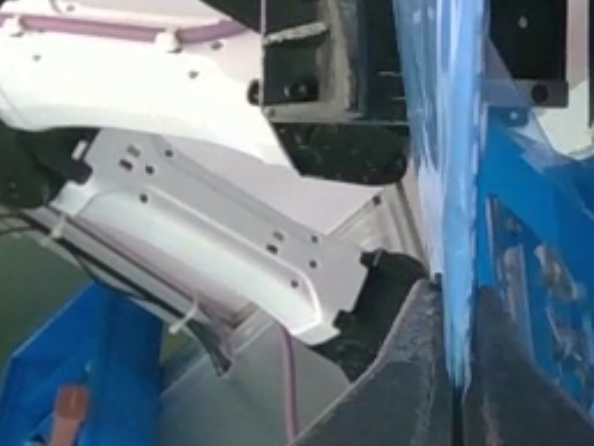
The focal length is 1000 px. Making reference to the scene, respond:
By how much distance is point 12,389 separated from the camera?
1231 millimetres

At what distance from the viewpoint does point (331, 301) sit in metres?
0.659

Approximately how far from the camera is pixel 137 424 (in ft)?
3.498

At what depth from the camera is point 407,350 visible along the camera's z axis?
111mm

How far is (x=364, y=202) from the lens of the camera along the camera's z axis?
103.2cm

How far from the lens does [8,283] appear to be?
72.46 inches

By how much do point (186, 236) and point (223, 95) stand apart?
18.1 cm

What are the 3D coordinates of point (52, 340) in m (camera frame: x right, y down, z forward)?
(-0.278, 0.136, 1.232)

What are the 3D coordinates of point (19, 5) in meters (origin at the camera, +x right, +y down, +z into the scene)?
(-0.142, -0.114, 0.546)

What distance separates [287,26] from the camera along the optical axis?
0.291 m

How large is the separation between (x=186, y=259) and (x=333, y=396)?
29.9 centimetres

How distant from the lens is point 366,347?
67.4 cm

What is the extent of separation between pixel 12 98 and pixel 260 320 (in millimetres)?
566

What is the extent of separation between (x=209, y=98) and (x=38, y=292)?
1.440 meters

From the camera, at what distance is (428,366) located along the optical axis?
0.106m

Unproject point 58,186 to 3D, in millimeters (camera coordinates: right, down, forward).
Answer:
(-134, -22, 606)
